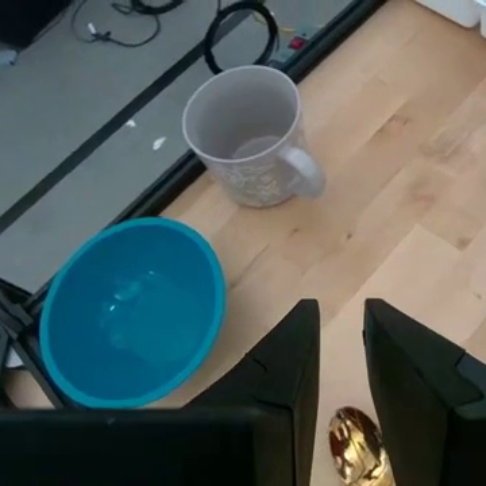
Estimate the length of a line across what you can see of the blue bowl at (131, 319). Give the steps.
Physical size ≈ 15.4 cm
Opposite edges: (59, 387), (205, 241)
Size in the image = √((205 - 59)² + (387 - 241)²) = 206 px
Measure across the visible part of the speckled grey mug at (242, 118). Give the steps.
Physical size ≈ 12.5 cm
Opposite edges: (227, 70), (269, 205)
Size in the image = √((269 - 227)² + (205 - 70)²) = 141 px
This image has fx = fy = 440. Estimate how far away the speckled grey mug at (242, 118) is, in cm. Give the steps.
Distance from the camera = focal length × physical size / size in the image = 440 × 12.5 / 141 = 39.0 cm
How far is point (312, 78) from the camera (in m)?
0.49
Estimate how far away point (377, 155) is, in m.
0.43
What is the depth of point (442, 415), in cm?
6.1
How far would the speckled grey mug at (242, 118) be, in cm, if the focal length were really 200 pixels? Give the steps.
Distance from the camera = focal length × physical size / size in the image = 200 × 12.5 / 141 = 17.7 cm
